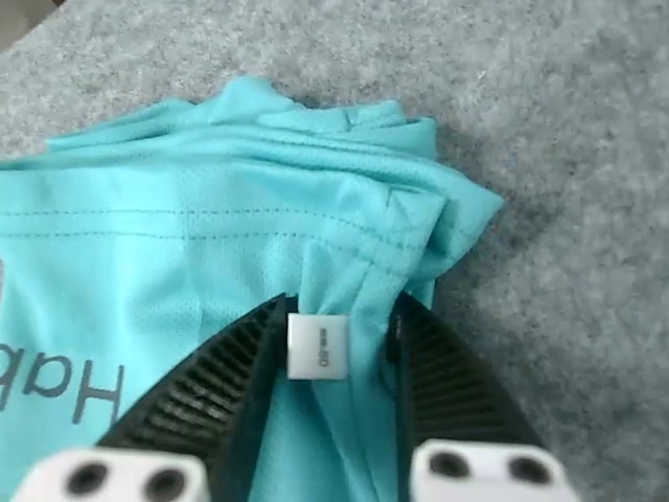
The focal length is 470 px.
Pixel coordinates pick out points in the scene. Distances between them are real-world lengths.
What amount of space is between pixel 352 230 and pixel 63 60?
15.7 cm

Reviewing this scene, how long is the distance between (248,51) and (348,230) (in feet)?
0.282

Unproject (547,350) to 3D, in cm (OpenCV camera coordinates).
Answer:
(6.0, 3.0, 13.2)

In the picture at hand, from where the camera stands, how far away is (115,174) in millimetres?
143

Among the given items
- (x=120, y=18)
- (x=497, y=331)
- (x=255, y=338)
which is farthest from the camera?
(x=120, y=18)

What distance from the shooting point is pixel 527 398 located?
0.132 meters

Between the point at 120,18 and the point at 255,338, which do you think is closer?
the point at 255,338

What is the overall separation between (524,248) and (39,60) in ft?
0.693

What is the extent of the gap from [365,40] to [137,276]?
0.106m

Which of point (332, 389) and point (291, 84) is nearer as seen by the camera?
point (332, 389)

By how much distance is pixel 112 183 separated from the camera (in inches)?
5.66

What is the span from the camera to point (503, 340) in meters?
0.136

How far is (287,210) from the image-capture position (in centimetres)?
13.5

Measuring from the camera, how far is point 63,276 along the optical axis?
0.148m

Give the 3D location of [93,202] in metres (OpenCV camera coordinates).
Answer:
(-0.072, -0.013, 0.146)

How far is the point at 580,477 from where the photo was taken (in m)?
0.125

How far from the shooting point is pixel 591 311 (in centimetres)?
12.9

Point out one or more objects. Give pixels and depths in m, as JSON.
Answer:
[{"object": "white tag", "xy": [317, 347], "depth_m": 0.122}]
